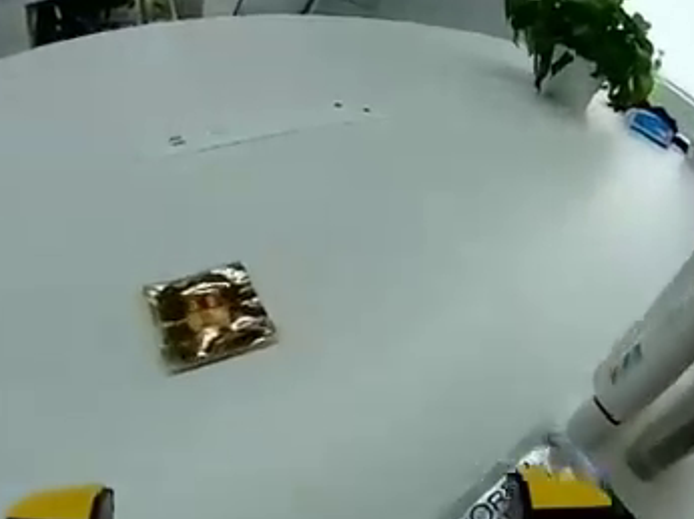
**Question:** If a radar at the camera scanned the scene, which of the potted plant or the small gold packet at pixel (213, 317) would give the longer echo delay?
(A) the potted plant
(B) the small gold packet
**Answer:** (A) the potted plant

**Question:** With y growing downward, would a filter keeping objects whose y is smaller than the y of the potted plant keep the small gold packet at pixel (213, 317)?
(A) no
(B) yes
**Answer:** (A) no

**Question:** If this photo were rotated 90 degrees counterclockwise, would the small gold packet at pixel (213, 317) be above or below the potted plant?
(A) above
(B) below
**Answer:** (B) below

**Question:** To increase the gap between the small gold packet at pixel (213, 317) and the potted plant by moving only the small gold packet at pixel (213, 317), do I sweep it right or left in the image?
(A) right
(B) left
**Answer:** (B) left

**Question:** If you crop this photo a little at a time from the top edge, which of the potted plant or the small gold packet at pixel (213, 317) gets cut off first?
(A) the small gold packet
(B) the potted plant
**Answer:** (B) the potted plant

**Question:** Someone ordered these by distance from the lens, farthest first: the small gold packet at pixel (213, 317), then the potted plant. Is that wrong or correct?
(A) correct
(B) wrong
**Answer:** (B) wrong

